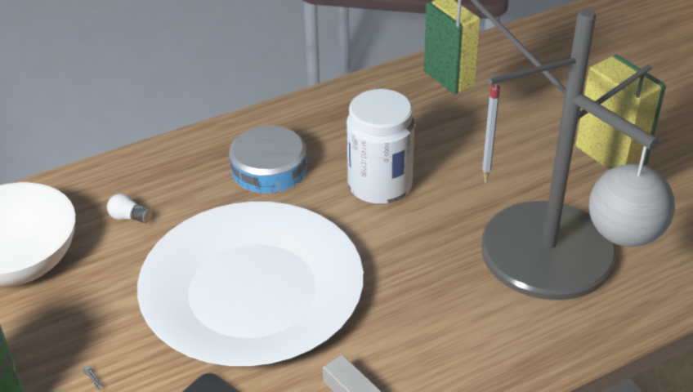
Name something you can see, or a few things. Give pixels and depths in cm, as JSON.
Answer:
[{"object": "bolt", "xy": [92, 376], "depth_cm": 93.1}, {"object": "can", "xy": [268, 159], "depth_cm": 111.3}]

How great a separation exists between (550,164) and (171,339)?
0.475m

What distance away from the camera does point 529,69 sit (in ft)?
2.803

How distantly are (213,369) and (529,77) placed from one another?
57.7cm

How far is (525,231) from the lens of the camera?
1.054 m

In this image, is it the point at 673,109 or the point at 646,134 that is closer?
the point at 646,134

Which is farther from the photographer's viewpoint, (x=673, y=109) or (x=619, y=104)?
(x=673, y=109)

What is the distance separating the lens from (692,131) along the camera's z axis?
1195 millimetres

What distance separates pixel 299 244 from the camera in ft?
3.454

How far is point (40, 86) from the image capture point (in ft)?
8.732

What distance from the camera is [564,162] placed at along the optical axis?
959 mm

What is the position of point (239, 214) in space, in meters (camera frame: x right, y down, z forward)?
(-0.112, 0.019, 1.075)

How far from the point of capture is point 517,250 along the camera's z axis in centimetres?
103.4

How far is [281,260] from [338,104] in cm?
27.3

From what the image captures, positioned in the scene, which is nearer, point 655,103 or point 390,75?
point 655,103

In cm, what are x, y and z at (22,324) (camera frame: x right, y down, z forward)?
(-31.3, 12.4, 98.7)

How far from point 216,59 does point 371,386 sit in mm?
1956

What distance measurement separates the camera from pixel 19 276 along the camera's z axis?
0.982 meters
